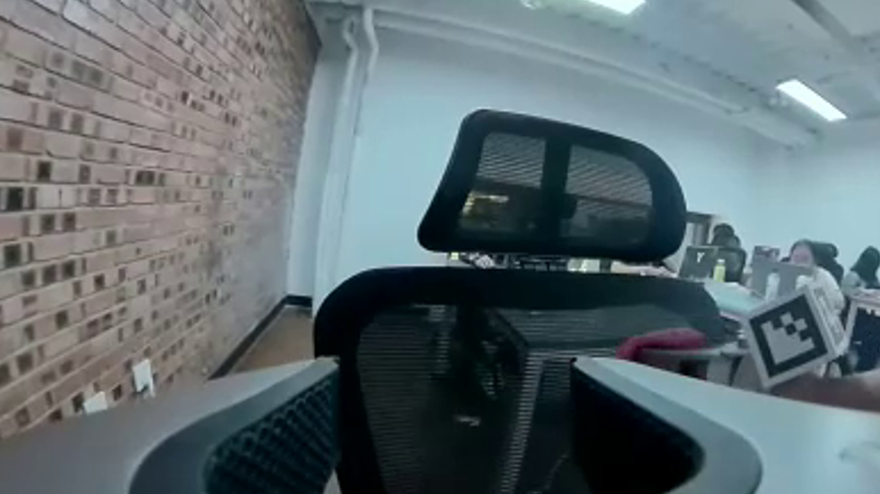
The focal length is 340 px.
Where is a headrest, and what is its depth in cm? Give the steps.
Pixel: (525, 183)
Opposite edges: (550, 254), (556, 120)
Span in pixels = √((556 − 550)² + (254 − 120)²) = 134 px
True span ≈ 17.0 cm
Distance = focal length × true span / span in pixels = 340 × 17.0 / 134 = 43.1 cm
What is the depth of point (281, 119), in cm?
217.2
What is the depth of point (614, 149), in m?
0.429
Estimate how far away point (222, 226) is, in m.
1.477
